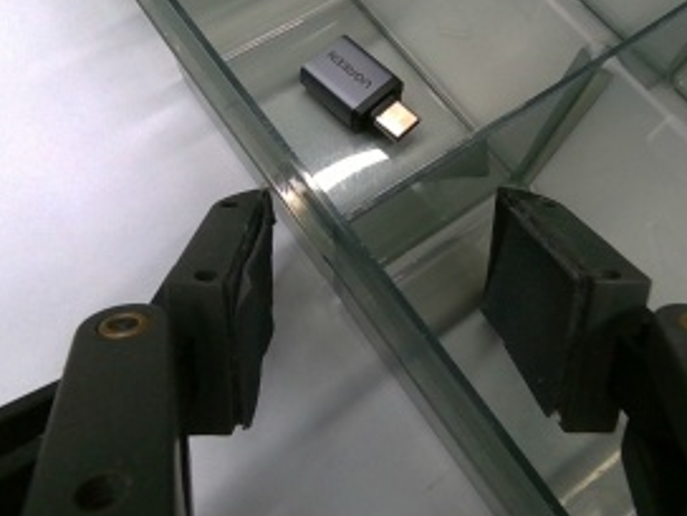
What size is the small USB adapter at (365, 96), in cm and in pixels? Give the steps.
Real size ≈ 2.6 cm
Opposite edges: (322, 53), (404, 135)
Apparent size = √((404 − 322)² + (135 − 53)²) = 116 px
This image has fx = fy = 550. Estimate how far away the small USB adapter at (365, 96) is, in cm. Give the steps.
Distance from the camera = focal length × real size ÷ apparent size = 550 × 2.6 ÷ 116 = 12.3 cm
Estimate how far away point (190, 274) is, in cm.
6.6
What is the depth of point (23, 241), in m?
0.111
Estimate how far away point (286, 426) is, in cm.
10.0
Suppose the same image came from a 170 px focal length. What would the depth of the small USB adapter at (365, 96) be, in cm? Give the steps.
Distance from the camera = focal length × real size ÷ apparent size = 170 × 2.6 ÷ 116 = 3.8 cm
